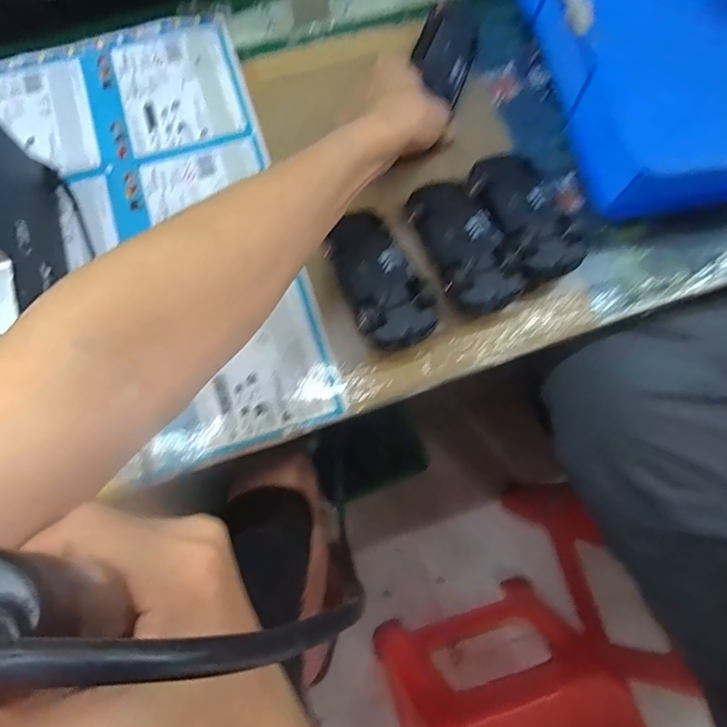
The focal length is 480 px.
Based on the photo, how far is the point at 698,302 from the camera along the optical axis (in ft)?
1.617

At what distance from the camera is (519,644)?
0.981 meters

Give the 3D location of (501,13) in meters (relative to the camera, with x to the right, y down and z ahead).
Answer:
(0.148, -0.374, 0.510)

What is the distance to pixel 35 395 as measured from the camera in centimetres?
18.9

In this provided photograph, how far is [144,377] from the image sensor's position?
21.9 centimetres

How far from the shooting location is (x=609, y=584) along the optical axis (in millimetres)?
790

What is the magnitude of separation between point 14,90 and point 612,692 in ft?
3.110

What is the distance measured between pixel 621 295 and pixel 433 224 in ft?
0.600

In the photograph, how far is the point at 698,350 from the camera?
1.491 feet

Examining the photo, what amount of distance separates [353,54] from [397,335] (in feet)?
0.989

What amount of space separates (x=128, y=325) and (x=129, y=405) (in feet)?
0.119

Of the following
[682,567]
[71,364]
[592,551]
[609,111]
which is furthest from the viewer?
[592,551]

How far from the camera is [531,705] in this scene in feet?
1.966

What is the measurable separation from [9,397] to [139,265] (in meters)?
0.075

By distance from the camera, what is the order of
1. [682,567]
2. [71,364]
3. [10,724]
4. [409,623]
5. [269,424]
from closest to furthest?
[10,724] → [71,364] → [269,424] → [682,567] → [409,623]

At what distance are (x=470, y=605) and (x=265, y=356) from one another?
833 mm

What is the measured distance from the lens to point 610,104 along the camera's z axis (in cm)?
48.3

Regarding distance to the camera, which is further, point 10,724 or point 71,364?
point 71,364

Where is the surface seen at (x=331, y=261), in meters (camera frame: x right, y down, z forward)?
(-0.028, -0.090, 0.420)

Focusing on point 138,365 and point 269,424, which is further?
point 269,424

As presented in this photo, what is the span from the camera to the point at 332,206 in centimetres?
31.7

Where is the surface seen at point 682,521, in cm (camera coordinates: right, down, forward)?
(28.9, 14.3, 43.1)

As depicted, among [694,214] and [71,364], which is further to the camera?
[694,214]
